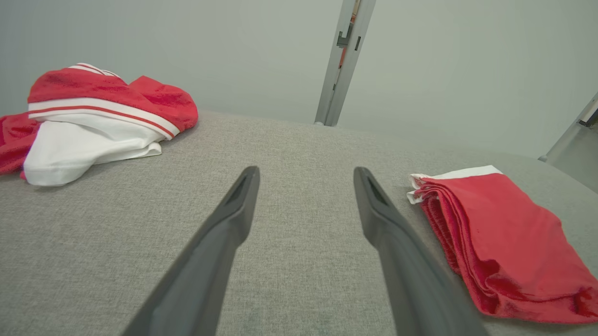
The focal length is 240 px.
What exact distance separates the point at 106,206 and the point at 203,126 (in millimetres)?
174

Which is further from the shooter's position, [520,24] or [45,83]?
[520,24]

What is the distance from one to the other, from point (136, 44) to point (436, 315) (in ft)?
2.467

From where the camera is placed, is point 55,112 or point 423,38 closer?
point 55,112

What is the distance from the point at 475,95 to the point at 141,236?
0.935 m

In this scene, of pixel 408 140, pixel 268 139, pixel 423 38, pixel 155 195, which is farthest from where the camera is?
pixel 423 38

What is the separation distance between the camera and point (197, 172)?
0.256 meters

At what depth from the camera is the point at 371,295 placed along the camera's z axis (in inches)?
7.30

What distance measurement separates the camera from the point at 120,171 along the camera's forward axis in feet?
0.785

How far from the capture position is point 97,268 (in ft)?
0.536

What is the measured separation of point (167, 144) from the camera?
0.289 m

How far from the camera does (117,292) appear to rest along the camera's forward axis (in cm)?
15.5

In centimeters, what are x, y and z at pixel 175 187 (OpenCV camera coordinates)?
(-12.4, 1.9, 23.5)

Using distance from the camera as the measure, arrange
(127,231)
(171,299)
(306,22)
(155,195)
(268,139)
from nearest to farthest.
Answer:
(171,299) → (127,231) → (155,195) → (268,139) → (306,22)

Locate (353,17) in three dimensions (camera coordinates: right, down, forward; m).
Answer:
(0.142, -0.389, 0.584)

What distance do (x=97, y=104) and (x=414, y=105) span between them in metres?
0.778

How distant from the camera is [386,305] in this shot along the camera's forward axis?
18.2cm

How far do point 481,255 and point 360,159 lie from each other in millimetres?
182

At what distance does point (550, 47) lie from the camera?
655 mm

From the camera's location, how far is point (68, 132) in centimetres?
22.4

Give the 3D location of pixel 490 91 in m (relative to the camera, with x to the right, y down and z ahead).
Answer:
(0.624, -0.250, 0.729)

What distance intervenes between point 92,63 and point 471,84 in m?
1.084

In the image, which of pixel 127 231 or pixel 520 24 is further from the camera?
pixel 520 24
